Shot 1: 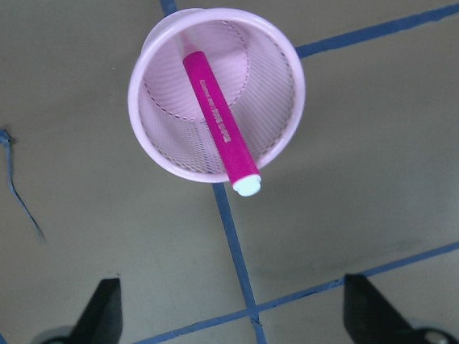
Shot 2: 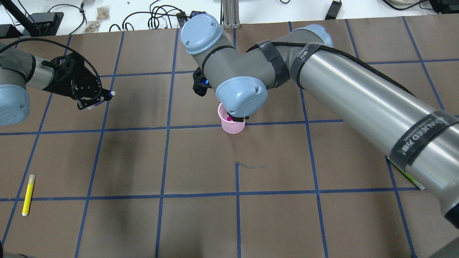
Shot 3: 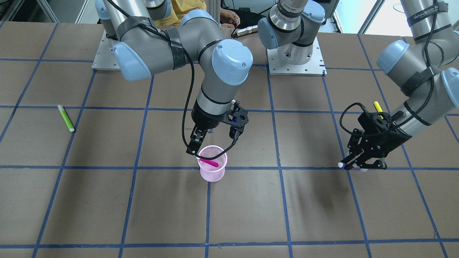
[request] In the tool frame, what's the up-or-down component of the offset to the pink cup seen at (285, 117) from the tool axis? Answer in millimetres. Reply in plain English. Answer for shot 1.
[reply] The gripper-frame vertical offset from the gripper line to the pink cup seen at (285, 117) comes out to 72 millimeters up.
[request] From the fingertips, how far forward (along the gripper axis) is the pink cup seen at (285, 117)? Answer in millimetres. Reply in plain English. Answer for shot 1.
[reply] The gripper's remaining advance to be level with the pink cup seen at (285, 117) is 49 millimeters.
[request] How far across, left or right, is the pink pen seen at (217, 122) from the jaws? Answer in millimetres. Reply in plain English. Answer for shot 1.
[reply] The lateral shift required before the jaws line up with the pink pen seen at (217, 122) is 4 millimeters to the left.
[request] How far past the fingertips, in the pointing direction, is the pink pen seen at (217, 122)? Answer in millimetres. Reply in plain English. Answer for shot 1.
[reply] The along-axis distance from the fingertips to the pink pen seen at (217, 122) works out to 53 millimeters.
